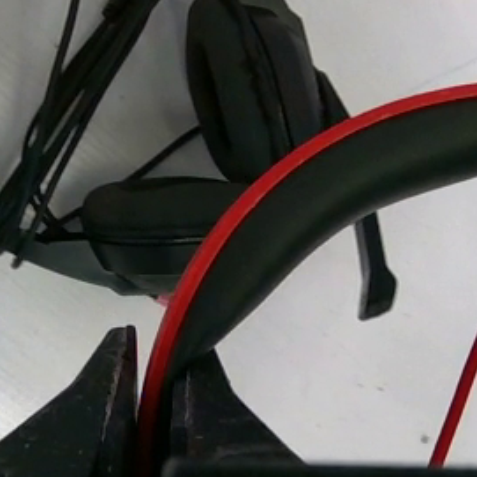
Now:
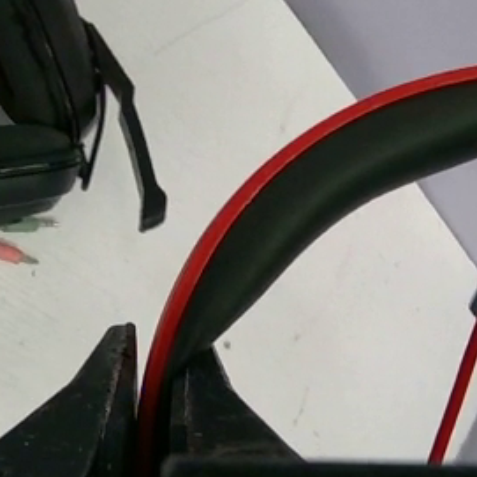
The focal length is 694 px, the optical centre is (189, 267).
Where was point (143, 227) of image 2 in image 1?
[365, 315]
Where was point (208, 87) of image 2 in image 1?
hidden
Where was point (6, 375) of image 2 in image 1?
hidden
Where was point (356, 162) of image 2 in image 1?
moved
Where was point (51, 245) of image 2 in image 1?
hidden
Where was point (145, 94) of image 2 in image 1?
hidden
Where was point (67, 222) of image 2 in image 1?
hidden
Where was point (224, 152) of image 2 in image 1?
[450, 222]
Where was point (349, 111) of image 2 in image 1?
moved
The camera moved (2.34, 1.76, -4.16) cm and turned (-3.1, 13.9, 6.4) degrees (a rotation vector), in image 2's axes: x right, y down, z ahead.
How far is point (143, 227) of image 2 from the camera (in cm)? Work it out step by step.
Same point in image 1: (365, 315)
Lens distortion: small
With the camera's turn undone = (365, 315) rotated by (3.1, -13.9, -6.4) degrees = (195, 266)
Parallax in x = 195 - 143 = 52 px
Pixels from centre = 195 - 189 = 6 px
Depth = (focal length * move right - pixels from centre * move ahead) / parallax = (694 * 2.34 - 6 * (-4.16)) / 52 = (1623.96 - (-24.96)) / 52 = 1648.92 / 52 = 31.7 cm
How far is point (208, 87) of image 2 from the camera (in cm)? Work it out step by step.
Same point in image 1: hidden, so can't triangulate
Estimated depth: about 45.0 cm
